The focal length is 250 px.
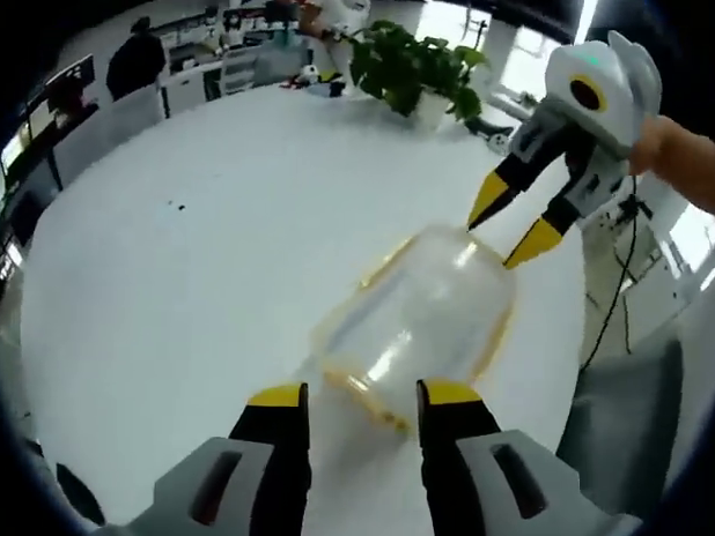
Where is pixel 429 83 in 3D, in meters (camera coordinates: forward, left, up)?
(0.438, -0.167, 0.435)

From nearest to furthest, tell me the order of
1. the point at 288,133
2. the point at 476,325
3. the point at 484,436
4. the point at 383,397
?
the point at 484,436, the point at 383,397, the point at 476,325, the point at 288,133

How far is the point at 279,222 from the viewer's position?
294mm

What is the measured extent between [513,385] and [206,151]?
2.057 feet

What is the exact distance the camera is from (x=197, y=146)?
0.40m

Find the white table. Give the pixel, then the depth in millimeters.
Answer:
(196,255), 247 millimeters

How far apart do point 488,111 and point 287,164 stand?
128.7 centimetres

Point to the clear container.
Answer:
[418,317]

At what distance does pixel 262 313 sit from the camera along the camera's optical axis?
22.2 centimetres

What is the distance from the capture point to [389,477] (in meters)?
0.15

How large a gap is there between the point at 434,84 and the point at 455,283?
48.9 cm

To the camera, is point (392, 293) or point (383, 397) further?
point (392, 293)

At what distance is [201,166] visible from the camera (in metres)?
0.35

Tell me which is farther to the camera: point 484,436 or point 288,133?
point 288,133

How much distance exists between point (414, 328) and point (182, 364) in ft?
0.77

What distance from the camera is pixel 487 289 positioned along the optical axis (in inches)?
10.89

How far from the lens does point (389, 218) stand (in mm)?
324

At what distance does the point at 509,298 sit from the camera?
0.897 feet

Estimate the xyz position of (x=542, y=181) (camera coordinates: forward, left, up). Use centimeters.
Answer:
(54.6, -55.0, 26.0)
